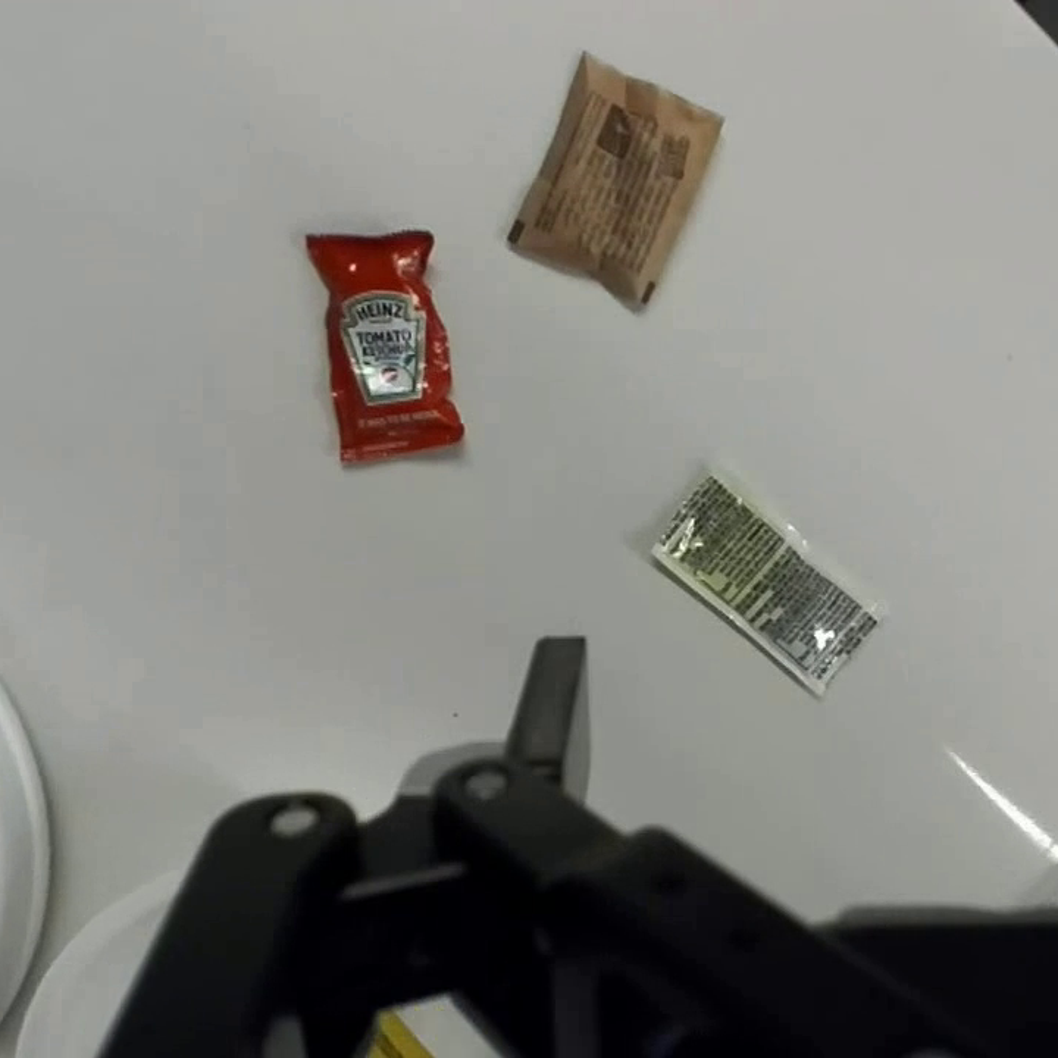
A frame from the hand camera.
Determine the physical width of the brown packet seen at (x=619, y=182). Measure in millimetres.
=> 49 millimetres
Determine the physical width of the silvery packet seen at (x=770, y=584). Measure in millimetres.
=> 37 millimetres
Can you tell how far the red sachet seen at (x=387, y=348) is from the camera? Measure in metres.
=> 0.334 metres
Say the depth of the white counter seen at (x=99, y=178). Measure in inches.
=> 12.9 inches
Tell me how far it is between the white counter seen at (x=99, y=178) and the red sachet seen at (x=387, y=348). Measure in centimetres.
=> 9.9 centimetres
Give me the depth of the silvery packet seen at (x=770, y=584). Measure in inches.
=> 14.3 inches
